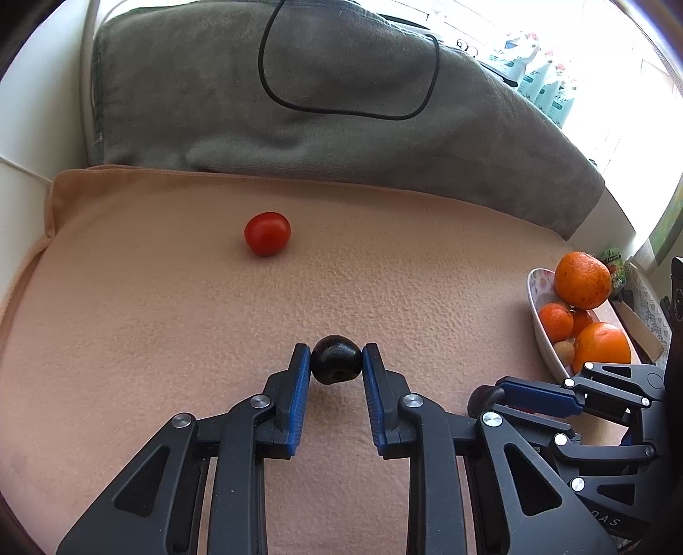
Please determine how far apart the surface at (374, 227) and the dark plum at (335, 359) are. 0.151 m
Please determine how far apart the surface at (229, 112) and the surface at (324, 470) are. 0.273 m
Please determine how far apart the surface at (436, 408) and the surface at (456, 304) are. 0.140 m
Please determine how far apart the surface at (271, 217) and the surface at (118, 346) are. 0.132 m
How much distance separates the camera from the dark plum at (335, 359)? 0.116 m
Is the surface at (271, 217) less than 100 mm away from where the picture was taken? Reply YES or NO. NO
